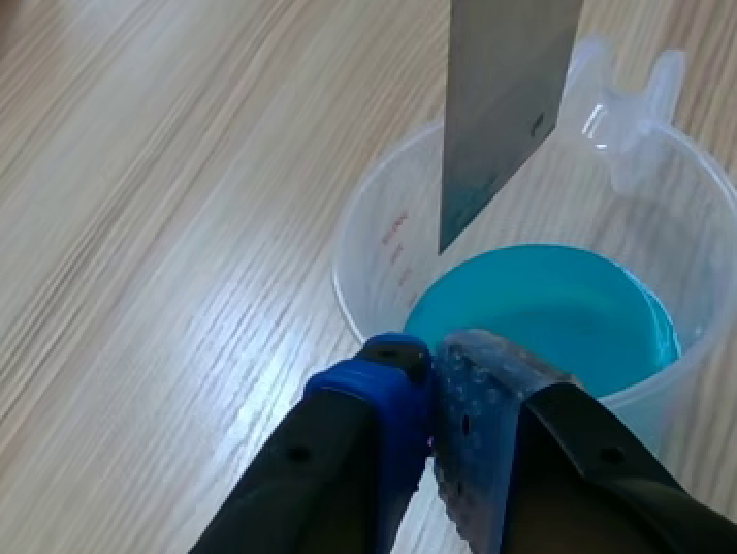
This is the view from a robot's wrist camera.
is point column 85, row 174 more distant from the lens than point column 1, row 426
Return JSON.
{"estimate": true}
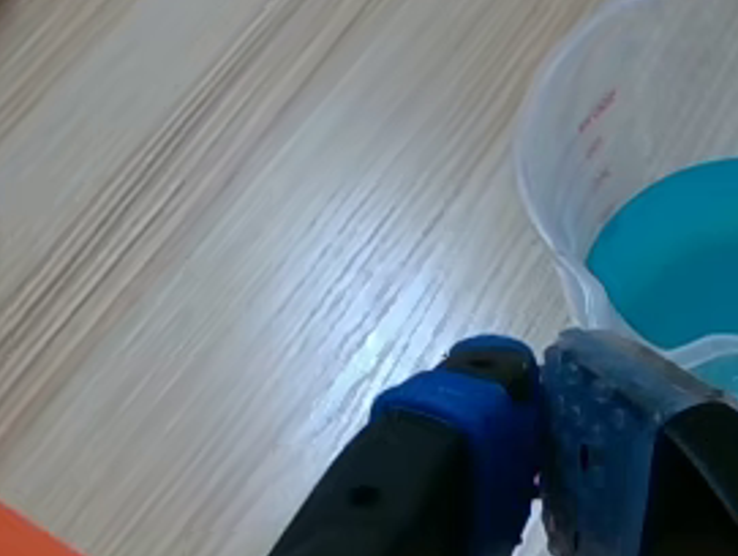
is point column 74, row 94 more distant from the lens than point column 183, row 451
Return JSON.
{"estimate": true}
